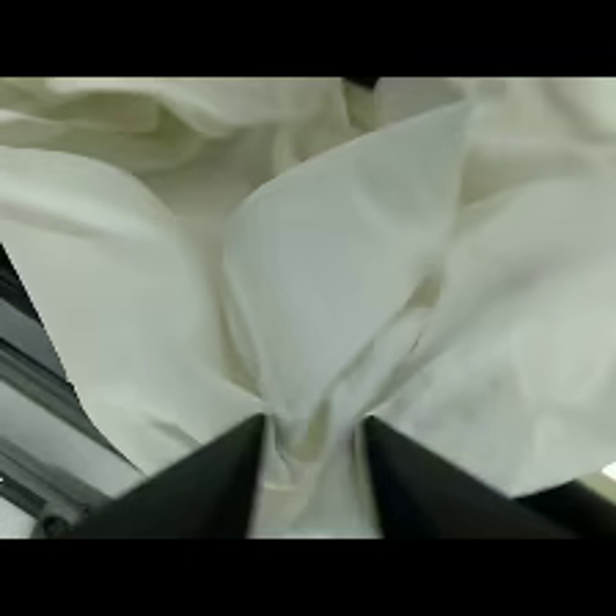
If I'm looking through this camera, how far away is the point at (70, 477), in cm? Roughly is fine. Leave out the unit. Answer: 41
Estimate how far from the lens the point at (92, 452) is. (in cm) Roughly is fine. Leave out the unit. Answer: 40
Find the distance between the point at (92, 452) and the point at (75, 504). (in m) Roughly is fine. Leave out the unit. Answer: 0.04
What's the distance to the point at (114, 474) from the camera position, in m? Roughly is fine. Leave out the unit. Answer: 0.40
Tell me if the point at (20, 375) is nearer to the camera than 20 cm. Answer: Nope
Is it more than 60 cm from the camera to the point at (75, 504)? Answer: Nope
